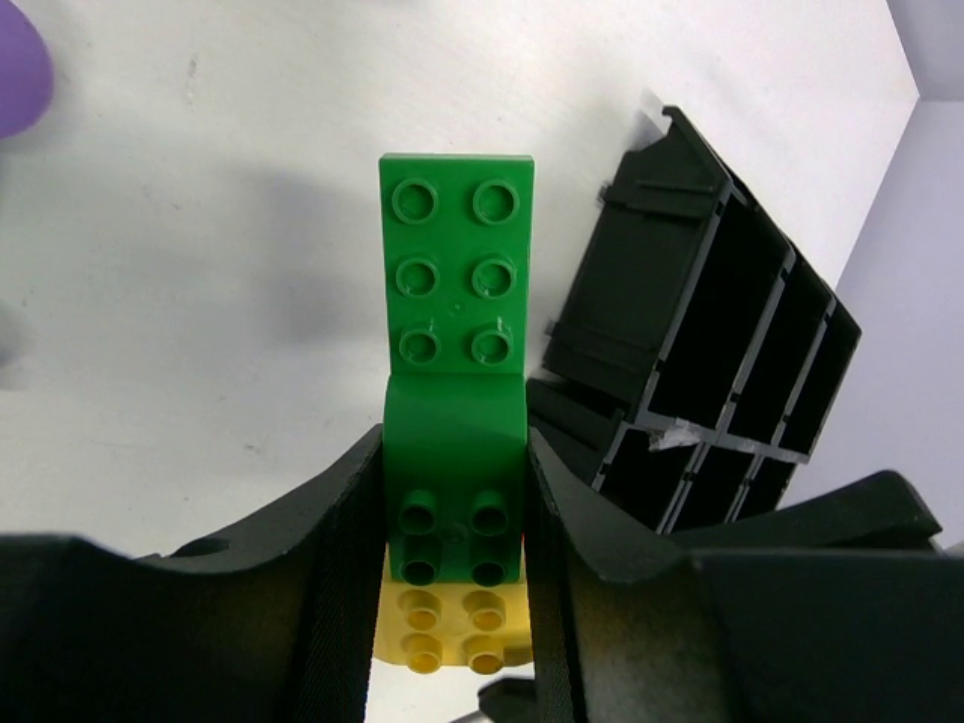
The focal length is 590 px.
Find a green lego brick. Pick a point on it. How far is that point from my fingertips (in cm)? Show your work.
Where the fingertips would meet: pixel (456, 435), depth ≈ 14.9 cm
Green lego brick: pixel (457, 211), depth ≈ 12.0 cm
Forward = object depth − fingertip depth = 12.0 − 14.9 = -2.9 cm
Right of the fingertips ≈ 0.1 cm
Down from the fingertips ≈ -4.9 cm
Total distance = √(forward² + right² + down²) = √((-2.9)² + 0.1² + (-4.9)²) = 5.7 cm
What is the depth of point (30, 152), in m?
0.18
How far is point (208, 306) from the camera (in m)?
0.23
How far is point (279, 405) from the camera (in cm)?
27.0
